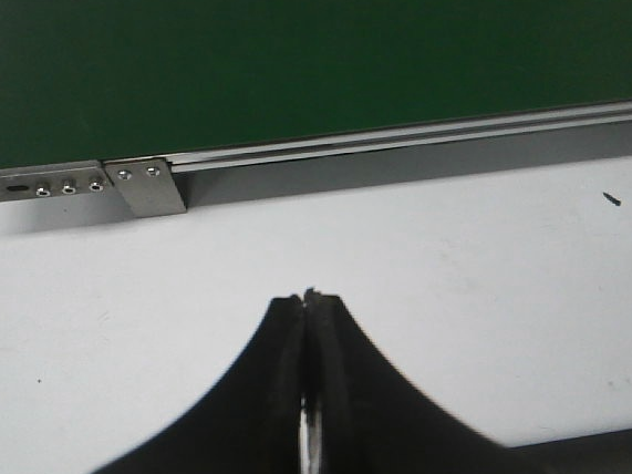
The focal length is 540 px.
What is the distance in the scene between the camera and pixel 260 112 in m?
0.32

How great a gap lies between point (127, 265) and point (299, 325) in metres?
0.28

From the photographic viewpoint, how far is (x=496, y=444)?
0.06 meters

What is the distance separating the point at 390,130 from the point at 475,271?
11.2 centimetres

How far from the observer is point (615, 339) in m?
0.34

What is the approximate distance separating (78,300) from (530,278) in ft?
0.94

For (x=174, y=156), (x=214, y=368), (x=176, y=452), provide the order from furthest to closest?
(x=214, y=368)
(x=174, y=156)
(x=176, y=452)

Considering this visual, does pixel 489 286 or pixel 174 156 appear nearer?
pixel 174 156

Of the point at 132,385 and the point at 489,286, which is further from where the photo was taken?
the point at 489,286

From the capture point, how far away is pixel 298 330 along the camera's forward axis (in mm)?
95

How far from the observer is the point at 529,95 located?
32.6 centimetres

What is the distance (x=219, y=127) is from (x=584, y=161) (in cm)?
26.1

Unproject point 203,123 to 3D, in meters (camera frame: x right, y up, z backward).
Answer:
(-0.065, 0.066, -0.312)

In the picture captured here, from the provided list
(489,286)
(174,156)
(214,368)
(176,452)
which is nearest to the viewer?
(176,452)

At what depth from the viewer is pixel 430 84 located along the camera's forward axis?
328mm

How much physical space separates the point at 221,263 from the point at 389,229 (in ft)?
0.37

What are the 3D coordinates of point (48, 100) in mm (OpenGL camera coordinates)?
(-157, 80, -315)

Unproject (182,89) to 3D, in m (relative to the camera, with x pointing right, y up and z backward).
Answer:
(-0.080, 0.088, -0.321)

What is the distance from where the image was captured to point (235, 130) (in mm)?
311

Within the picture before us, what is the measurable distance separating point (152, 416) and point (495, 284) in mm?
224

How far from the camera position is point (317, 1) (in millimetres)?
352

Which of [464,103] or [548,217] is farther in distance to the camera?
[548,217]

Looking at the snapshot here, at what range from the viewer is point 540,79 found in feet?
1.09
